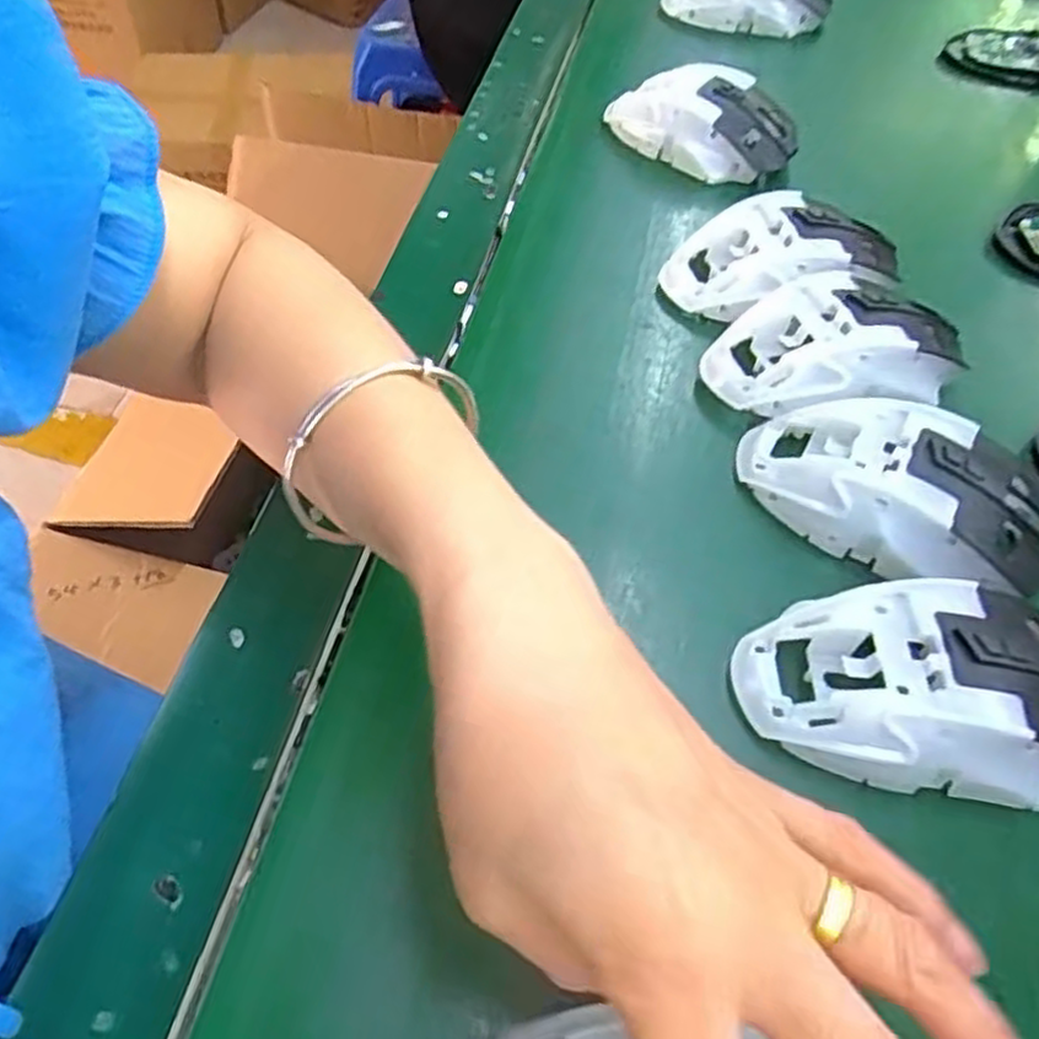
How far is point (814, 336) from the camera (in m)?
0.353
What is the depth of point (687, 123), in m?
0.477
